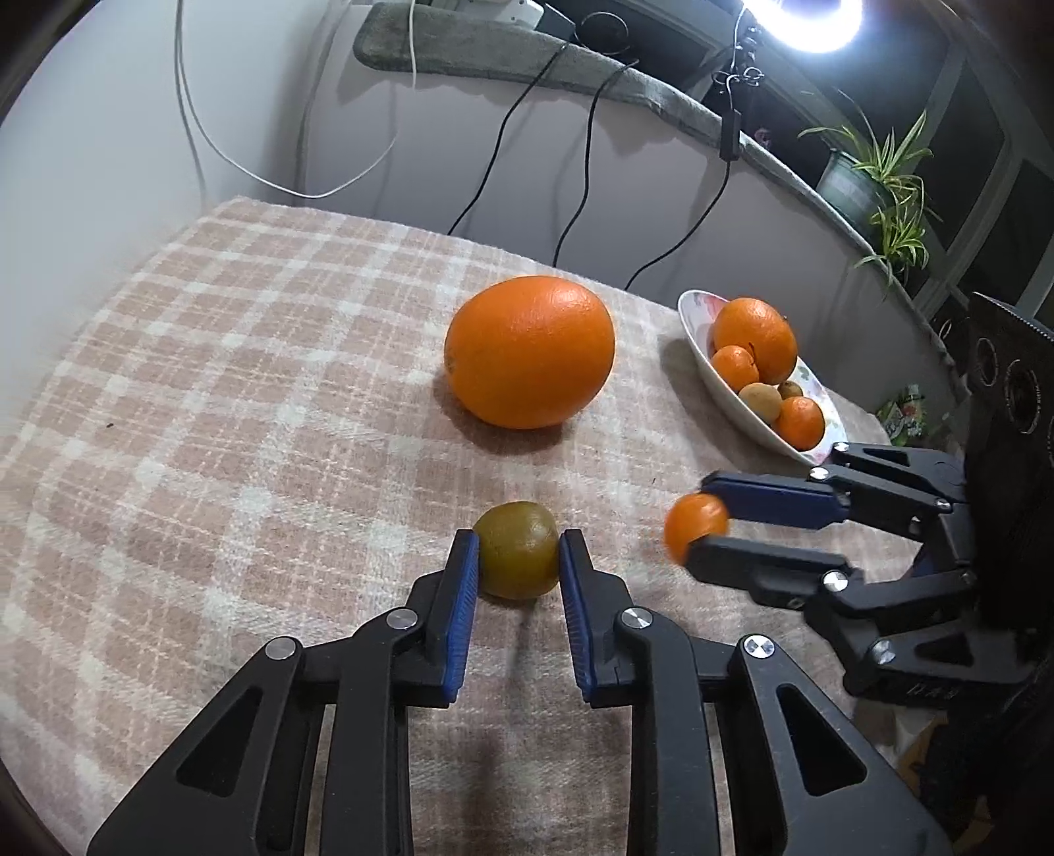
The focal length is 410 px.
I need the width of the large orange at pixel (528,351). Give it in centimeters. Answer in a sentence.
The span of the large orange at pixel (528,351) from edge to edge is 6.9 cm.
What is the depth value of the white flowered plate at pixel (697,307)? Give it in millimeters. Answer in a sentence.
The camera is separated from the white flowered plate at pixel (697,307) by 280 mm.
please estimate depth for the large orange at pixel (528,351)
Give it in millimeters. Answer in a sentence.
Measured from the camera, the large orange at pixel (528,351) is 141 mm away.
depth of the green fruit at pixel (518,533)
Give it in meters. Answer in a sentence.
Relative to the camera, the green fruit at pixel (518,533) sits at a depth of 0.118 m.
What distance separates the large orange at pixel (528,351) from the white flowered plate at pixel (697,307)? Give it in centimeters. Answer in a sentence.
The large orange at pixel (528,351) and the white flowered plate at pixel (697,307) sit about 20.5 cm from each other.
